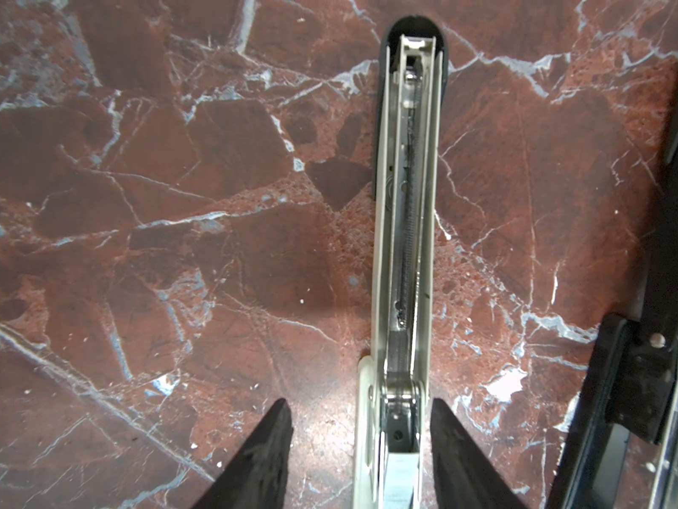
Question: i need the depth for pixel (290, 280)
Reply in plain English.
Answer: Looks like 5.7 inches.

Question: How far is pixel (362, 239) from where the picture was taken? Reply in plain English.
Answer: That's 5.6 inches.

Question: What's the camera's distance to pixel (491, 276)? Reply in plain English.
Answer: Maybe 5.5 inches.

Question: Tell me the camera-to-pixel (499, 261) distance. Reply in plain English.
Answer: The depth is 5.5 inches.

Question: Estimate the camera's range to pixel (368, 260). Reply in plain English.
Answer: Roughly 5.6 inches from the viewpoint.

